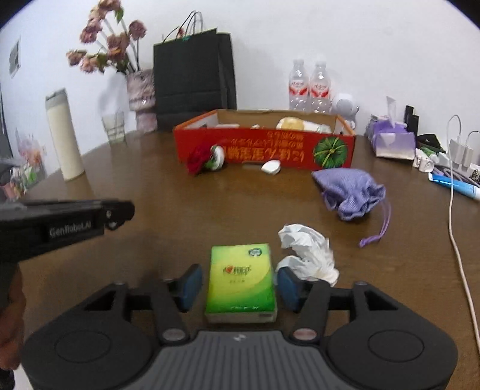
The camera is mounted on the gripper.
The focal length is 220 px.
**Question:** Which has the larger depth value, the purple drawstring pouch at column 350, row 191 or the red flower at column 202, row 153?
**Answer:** The red flower lies farther out.

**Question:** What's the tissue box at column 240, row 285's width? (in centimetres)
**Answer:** Best guess: 4 cm.

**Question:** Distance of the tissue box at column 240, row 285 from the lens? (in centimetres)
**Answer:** Approximately 13 cm.

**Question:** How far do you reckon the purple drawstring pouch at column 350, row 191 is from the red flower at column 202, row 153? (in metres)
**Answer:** 0.24 m

